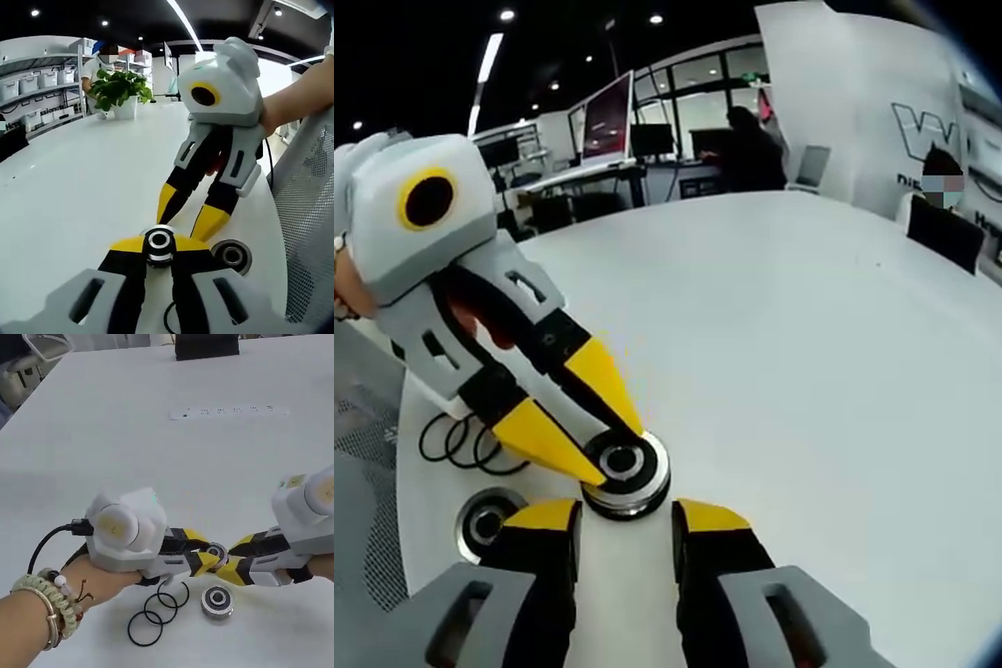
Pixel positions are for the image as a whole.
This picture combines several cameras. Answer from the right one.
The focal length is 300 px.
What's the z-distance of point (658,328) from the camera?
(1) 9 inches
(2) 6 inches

(1)

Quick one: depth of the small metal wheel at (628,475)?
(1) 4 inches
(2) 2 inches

(1)

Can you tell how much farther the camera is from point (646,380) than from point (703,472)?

2 inches

